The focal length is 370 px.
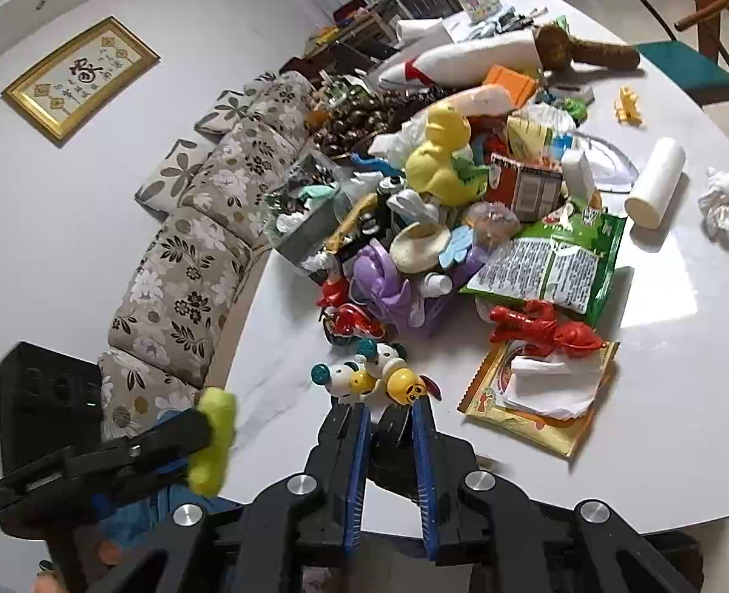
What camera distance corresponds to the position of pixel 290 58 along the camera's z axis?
294.0 cm

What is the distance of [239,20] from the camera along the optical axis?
250.3cm

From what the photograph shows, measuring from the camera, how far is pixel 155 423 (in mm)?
1222

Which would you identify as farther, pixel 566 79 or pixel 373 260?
pixel 566 79

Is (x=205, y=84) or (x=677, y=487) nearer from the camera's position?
(x=677, y=487)

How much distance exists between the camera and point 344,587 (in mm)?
909

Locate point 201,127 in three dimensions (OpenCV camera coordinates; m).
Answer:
(-1.018, -1.054, 1.986)

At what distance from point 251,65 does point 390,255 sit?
3.016 m

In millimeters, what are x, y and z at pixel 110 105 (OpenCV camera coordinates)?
(-1437, -1088, 1526)

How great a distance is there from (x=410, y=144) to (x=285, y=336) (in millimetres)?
327

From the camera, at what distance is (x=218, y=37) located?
228.0 centimetres

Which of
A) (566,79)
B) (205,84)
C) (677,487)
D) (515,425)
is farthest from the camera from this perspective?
(205,84)

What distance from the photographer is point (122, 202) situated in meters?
1.558

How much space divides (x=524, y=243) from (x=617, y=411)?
15.6 cm

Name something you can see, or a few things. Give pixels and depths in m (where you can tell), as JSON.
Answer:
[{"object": "crumpled tissue", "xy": [722, 207]}, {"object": "wooden chair", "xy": [691, 51]}, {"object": "white roll", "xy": [654, 182], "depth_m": 0.258}, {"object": "floral sofa", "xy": [190, 276], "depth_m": 1.539}, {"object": "green snack bag", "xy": [555, 264], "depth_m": 0.259}, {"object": "black speaker", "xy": [47, 405]}]

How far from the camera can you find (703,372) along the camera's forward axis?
0.614 feet

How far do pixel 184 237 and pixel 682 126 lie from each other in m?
1.757

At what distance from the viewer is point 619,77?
15.92 inches
